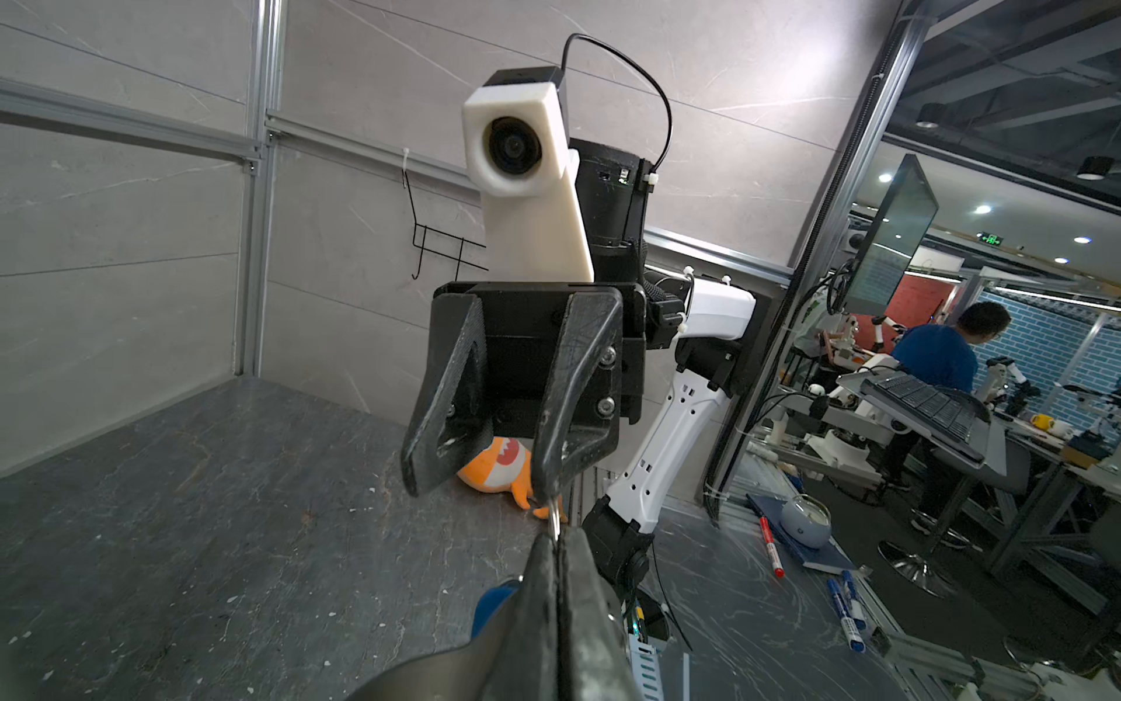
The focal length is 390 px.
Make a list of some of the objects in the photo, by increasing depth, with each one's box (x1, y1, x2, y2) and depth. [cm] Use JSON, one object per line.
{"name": "flat monitor", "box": [844, 154, 938, 316], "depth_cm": 57.6}
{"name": "black keyboard", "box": [864, 373, 984, 461], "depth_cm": 59.0}
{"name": "dark blue notebook", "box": [748, 494, 856, 575], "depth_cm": 76.1}
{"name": "black wire rack", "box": [402, 168, 489, 281], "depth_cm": 76.9}

